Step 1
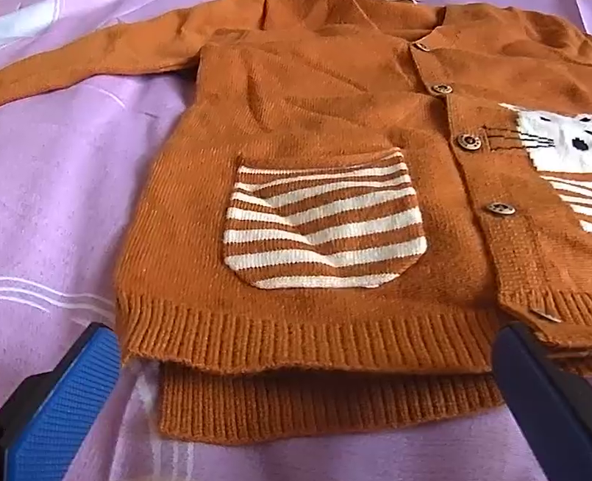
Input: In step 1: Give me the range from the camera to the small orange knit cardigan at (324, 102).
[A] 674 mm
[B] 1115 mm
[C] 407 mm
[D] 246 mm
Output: [D]
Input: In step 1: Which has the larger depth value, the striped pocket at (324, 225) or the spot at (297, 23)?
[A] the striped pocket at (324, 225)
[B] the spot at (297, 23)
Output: [B]
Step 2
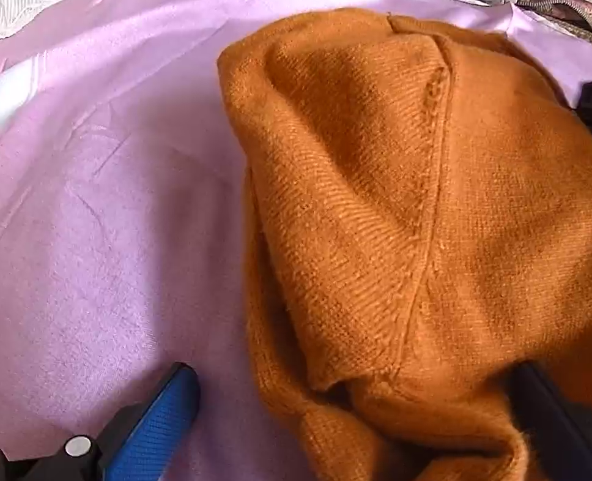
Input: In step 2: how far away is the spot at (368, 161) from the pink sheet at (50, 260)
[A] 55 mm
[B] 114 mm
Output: [B]
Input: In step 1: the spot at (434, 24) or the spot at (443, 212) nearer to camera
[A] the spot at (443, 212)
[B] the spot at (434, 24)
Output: [A]
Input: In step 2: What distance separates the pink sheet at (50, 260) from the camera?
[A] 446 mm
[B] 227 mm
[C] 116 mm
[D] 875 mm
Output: [C]
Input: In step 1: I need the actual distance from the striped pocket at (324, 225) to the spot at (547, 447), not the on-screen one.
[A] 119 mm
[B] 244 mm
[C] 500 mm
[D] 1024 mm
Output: [A]
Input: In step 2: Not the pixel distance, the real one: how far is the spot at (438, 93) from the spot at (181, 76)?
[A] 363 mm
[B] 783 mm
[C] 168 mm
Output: [C]
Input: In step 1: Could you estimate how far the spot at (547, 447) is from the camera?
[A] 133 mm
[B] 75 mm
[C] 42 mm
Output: [B]
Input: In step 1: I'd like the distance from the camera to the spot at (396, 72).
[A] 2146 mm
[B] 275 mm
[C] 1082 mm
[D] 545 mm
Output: [B]
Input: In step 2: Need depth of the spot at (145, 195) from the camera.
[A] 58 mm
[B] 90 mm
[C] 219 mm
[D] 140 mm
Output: [D]
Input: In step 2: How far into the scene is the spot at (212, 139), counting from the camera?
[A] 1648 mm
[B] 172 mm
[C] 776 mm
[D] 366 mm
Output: [B]
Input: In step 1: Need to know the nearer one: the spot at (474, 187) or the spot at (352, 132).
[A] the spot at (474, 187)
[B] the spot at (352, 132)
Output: [A]
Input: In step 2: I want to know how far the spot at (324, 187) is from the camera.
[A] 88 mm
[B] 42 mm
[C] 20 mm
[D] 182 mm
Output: [A]
